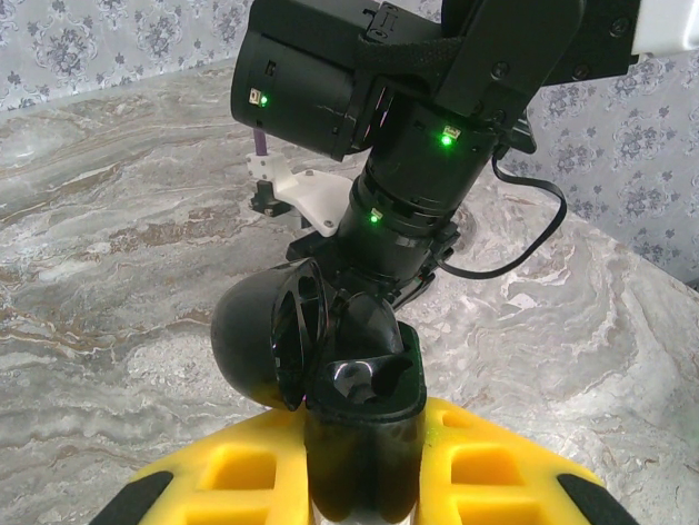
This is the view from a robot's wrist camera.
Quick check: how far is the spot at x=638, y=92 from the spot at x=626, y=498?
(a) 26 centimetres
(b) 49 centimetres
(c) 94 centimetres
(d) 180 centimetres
(b) 49 centimetres
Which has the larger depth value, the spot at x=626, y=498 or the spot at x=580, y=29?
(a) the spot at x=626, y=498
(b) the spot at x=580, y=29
(a) the spot at x=626, y=498
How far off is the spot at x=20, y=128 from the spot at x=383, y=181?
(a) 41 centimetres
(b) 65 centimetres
(a) 41 centimetres
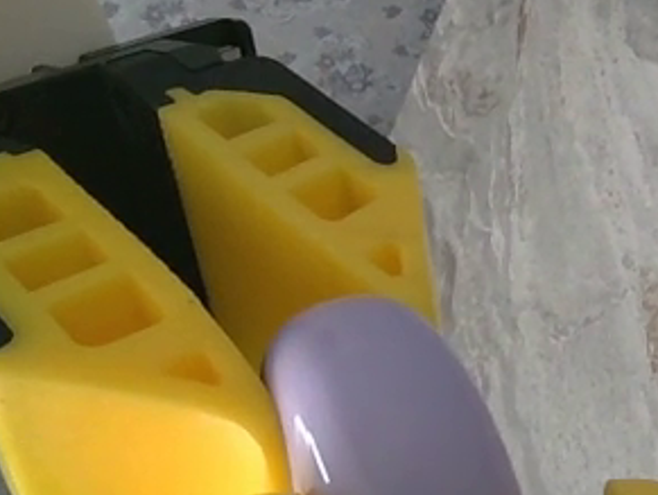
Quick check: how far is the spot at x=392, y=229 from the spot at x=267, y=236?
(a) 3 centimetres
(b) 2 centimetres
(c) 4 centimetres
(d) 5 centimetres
(b) 2 centimetres
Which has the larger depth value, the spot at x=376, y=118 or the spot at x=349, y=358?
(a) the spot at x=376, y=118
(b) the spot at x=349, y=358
(a) the spot at x=376, y=118
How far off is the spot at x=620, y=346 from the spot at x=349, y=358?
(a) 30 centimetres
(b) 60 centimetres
(a) 30 centimetres
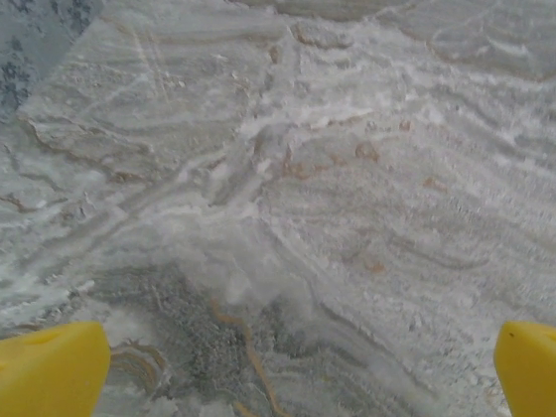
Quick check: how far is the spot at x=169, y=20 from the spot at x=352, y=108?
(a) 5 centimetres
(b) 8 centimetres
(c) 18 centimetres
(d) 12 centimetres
(c) 18 centimetres
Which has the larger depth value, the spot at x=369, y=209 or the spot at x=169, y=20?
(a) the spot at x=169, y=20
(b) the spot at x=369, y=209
(a) the spot at x=169, y=20
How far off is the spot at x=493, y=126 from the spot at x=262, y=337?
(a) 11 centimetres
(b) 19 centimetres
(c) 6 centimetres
(b) 19 centimetres
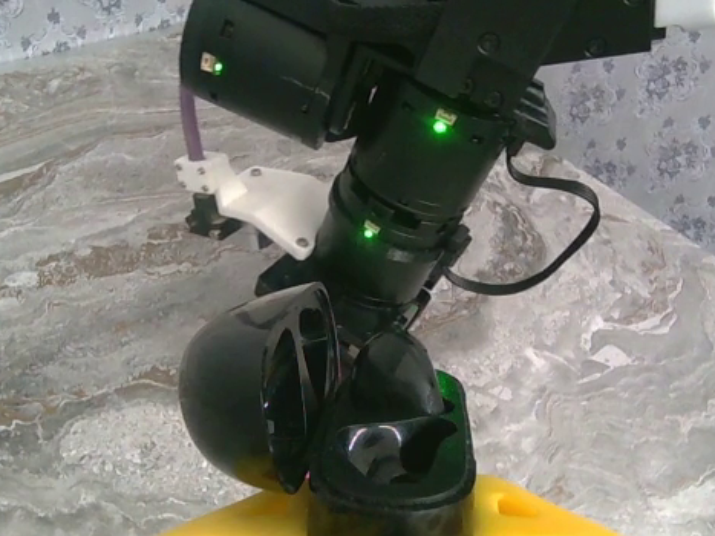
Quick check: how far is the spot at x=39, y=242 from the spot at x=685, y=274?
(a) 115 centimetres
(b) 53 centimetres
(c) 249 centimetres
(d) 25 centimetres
(b) 53 centimetres
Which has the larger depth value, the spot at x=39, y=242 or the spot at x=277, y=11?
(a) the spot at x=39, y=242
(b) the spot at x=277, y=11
(a) the spot at x=39, y=242
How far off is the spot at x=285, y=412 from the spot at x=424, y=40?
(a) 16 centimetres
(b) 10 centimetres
(a) 16 centimetres
